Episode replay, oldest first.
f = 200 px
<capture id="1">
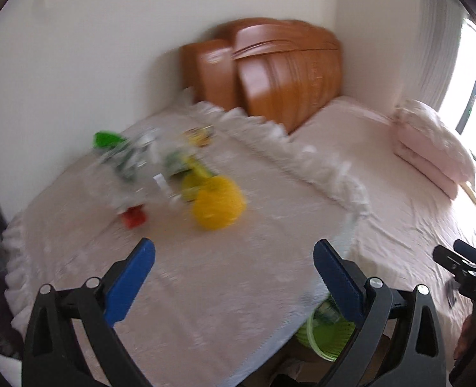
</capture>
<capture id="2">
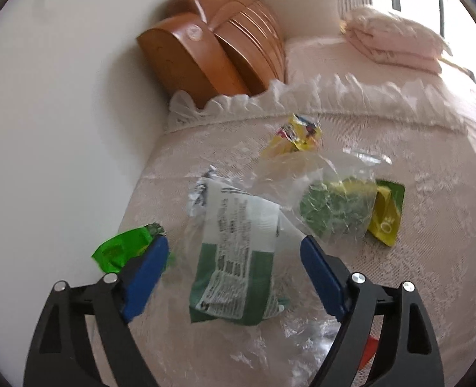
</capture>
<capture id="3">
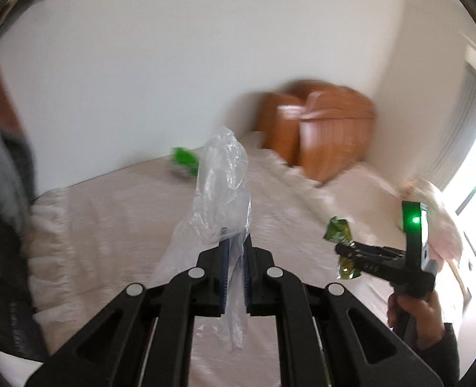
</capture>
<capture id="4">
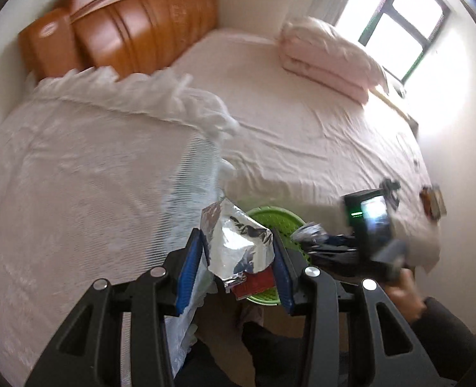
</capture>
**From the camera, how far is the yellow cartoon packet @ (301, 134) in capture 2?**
20.2 cm

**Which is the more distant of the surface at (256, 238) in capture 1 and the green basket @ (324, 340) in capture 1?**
the green basket @ (324, 340) in capture 1

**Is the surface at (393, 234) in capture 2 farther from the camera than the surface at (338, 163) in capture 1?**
no

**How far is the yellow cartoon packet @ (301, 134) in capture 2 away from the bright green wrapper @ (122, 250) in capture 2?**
23.7 cm

